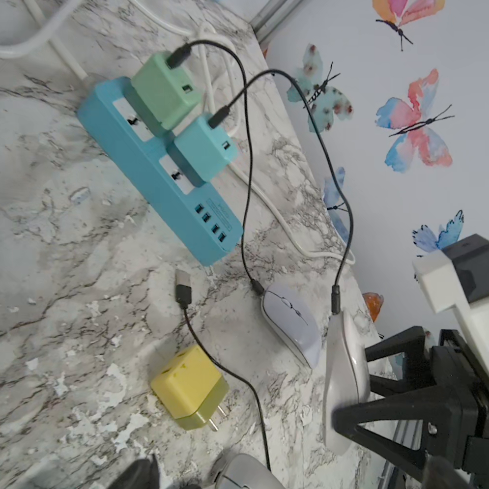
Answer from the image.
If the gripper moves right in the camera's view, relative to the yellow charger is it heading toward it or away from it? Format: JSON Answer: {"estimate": "away from it"}
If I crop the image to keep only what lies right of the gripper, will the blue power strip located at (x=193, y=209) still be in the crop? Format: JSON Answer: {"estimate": "no"}
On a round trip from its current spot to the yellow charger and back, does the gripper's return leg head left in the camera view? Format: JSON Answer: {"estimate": "no"}
